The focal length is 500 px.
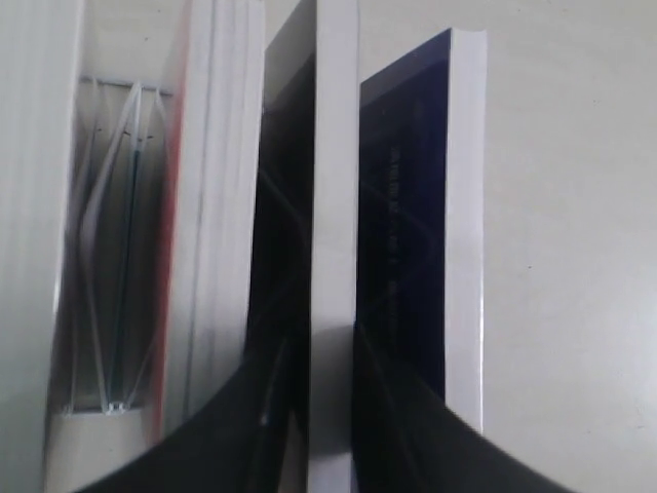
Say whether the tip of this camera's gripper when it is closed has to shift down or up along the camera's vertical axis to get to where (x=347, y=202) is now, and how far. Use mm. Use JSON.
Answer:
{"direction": "up", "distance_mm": 37}

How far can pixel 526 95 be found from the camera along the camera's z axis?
15.65 inches

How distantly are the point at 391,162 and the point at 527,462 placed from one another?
32.6 cm

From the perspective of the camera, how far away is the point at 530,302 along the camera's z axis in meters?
0.387

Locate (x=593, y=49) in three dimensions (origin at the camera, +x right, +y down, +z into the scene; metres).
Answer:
(0.220, -0.145, 0.422)

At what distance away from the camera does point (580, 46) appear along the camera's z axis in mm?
417

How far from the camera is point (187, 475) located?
0.061 m

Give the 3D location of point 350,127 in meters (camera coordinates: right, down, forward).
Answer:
(0.005, -0.022, 0.115)

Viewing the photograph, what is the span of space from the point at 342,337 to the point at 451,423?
3.6cm

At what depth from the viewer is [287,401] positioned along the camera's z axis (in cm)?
10.3

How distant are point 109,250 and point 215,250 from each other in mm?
213

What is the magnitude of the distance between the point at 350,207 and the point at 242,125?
0.030 metres

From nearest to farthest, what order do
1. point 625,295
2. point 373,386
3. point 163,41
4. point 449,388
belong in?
1. point 373,386
2. point 449,388
3. point 163,41
4. point 625,295

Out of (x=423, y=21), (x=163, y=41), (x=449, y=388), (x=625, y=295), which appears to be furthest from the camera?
(x=625, y=295)

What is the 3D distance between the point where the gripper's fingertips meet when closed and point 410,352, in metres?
0.029

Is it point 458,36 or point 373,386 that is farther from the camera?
point 458,36

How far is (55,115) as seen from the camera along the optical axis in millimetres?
101

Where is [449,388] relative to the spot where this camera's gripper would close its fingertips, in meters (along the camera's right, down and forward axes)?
(0.030, 0.008, 0.004)

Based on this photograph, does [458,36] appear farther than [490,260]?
No

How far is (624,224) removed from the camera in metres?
0.421

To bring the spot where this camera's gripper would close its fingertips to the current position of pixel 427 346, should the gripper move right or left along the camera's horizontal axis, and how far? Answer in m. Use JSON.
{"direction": "right", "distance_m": 0.026}

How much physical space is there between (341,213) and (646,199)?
1.360ft

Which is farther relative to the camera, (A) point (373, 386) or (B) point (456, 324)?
(B) point (456, 324)

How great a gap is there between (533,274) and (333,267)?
321 millimetres

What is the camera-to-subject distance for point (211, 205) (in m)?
0.108

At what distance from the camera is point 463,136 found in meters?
0.129

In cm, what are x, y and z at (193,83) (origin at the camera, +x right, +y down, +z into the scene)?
(-2.9, -3.0, 10.9)
